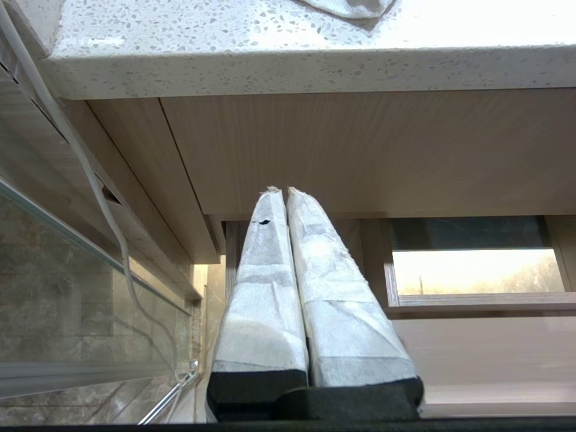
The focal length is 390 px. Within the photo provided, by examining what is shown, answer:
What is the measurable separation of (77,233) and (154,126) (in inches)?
4.78

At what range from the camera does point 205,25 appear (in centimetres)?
23.1

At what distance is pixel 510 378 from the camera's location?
2.314ft

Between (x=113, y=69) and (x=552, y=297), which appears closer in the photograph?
(x=113, y=69)

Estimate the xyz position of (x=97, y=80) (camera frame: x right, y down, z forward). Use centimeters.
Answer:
(-12.0, -8.5, 23.0)

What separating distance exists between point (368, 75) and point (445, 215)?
0.404m

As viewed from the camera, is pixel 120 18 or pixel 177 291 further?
pixel 177 291

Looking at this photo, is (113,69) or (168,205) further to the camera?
(168,205)

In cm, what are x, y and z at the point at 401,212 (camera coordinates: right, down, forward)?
(15.9, -0.5, 57.4)

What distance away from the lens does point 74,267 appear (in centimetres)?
33.3

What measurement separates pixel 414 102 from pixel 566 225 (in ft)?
1.974

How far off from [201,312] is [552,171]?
2.352ft

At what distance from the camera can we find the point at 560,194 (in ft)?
1.751

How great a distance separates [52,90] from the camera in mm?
230

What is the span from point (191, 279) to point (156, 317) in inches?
6.44

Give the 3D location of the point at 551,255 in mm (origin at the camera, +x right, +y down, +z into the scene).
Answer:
(495, 75, 783)

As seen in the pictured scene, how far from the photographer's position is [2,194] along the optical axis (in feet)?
0.785

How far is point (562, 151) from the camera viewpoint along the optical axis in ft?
1.357

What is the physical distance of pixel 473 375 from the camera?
69.8 centimetres

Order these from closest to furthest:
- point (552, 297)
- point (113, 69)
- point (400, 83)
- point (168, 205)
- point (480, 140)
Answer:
point (113, 69)
point (400, 83)
point (480, 140)
point (168, 205)
point (552, 297)

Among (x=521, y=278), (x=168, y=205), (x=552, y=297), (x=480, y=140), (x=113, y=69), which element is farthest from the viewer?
(x=521, y=278)

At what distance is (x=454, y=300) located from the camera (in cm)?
62.9

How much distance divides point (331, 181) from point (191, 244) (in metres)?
0.299
